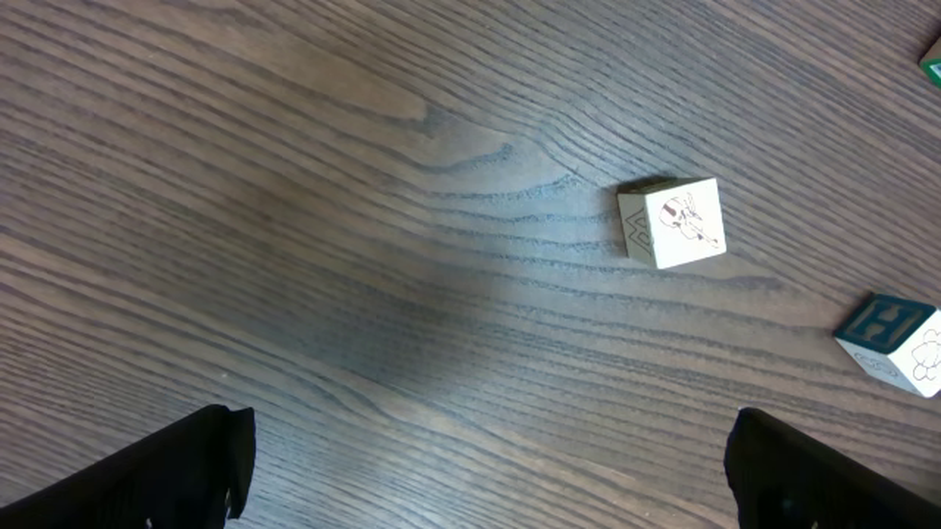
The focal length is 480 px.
end effector approach distance the blue-and-white cube at (893, 338): 11 centimeters.
tool tip to the whitish cube at (672, 222) along axis: 11 centimeters.
required lateral move for the blue-and-white cube at (893, 338): Right.
